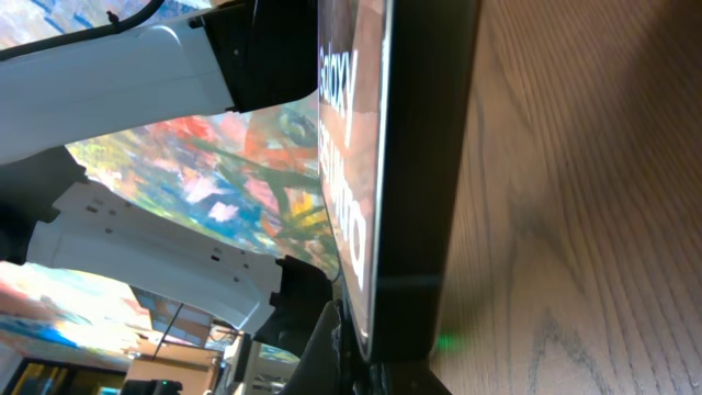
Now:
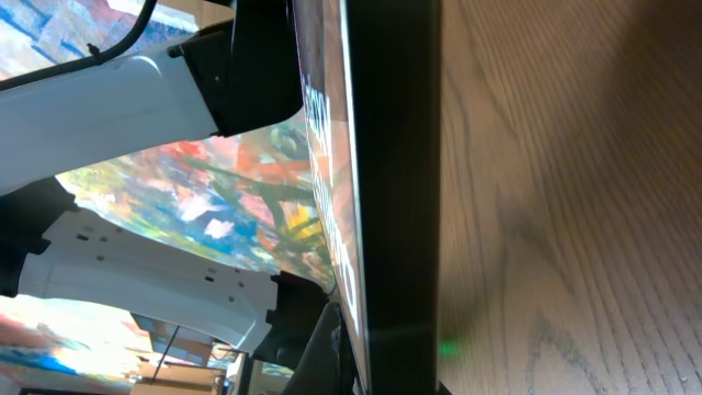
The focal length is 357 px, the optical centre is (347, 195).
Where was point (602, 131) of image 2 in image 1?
[625, 129]
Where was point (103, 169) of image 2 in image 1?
[111, 146]
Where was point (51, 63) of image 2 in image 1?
[62, 34]
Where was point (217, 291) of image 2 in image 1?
[222, 271]
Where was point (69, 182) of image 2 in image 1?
[77, 157]
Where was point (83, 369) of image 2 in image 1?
[84, 342]
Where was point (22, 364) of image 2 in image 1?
[24, 335]
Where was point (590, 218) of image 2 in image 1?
[606, 218]
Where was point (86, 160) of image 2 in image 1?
[97, 132]
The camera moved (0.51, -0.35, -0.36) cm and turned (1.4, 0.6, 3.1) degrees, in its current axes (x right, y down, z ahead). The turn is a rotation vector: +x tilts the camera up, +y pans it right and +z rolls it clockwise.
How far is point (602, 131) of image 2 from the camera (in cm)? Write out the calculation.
Same point in image 1: (625, 129)
Lens distortion: small
With the camera's turn undone = (625, 129) rotated by (-1.4, -0.6, -3.1) degrees = (614, 124)
Parallax in x = 614 - 602 = 12 px
Pixels from centre = 614 - 347 = 267 px
Depth = (focal length × move right - pixels from centre × move ahead) / parallax = (357 × 0.51 - 267 × (-0.36)) / 12 = (182.07 - (-96.12)) / 12 = 278.19 / 12 = 23.2 cm
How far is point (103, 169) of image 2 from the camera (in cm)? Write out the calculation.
Same point in image 1: (111, 146)
Lens distortion: small
With the camera's turn undone = (111, 146) rotated by (-1.4, -0.6, -3.1) degrees = (104, 168)
Parallax in x = 104 - 103 = 1 px, too small to triangulate
Depth ≈ 107.0 cm
